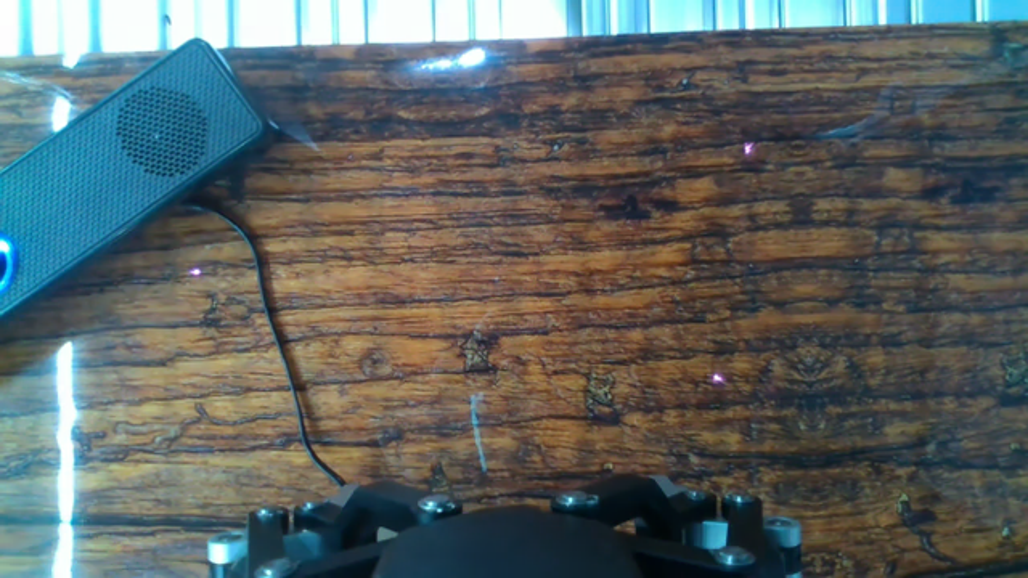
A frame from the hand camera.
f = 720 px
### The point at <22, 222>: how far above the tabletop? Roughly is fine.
~59 mm

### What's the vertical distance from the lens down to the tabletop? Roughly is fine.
~425 mm

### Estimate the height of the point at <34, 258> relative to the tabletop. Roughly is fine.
~57 mm

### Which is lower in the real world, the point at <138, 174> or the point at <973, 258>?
The point at <973, 258>

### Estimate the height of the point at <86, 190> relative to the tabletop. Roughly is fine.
~61 mm

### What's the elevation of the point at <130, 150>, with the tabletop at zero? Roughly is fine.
~61 mm

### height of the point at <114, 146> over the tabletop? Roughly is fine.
~62 mm

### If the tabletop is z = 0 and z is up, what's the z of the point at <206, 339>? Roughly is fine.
~0 mm

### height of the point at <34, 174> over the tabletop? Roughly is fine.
~61 mm

